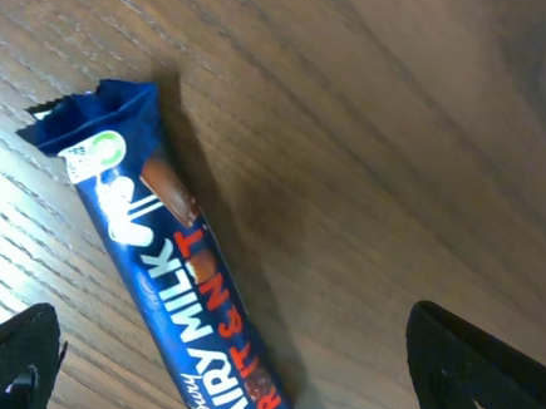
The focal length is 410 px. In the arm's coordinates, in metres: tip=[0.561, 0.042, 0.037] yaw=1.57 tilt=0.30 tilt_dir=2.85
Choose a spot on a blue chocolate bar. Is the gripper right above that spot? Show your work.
Blue chocolate bar: pixel (163, 274)
Spot straight below the gripper: (219, 288)
Gap right in the image ≈ -0.016 m
Gap up in the image ≈ 0.005 m
Image right, in the arm's axes = (cos(yaw), sin(yaw)) = (cos(1.57), sin(1.57)) = (0.001, 1.000)
Image up, in the arm's axes = (-sin(yaw), cos(yaw)) = (-1.000, 0.001)
Move = gap right × image right + gap up × image up = -0.016 × (0.001, 1.000) + 0.005 × (-1.000, 0.001) = (-0.005, -0.016) m
Goal = tip + move = (0.561, 0.042) + (-0.005, -0.016) = (0.556, 0.026) m
Length of the move = √((-0.005)² + (-0.016)²) = 0.017 m
Lined up (within 0.02 m)? 0.017 < 0.02, so yes
